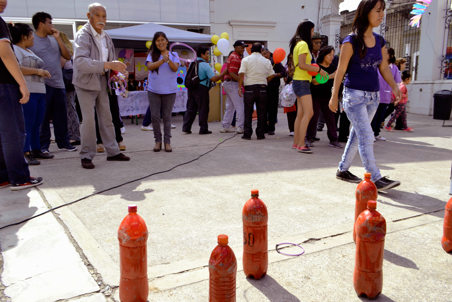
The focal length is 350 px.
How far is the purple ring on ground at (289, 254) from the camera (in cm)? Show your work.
Edges: (275, 249), (304, 249)
Real span ≈ 21.5 cm
Apparent span = 304 − 275 = 29 px
Depth = focal length × real span / apparent span = 350 × 21.5 / 29 = 259.5 cm
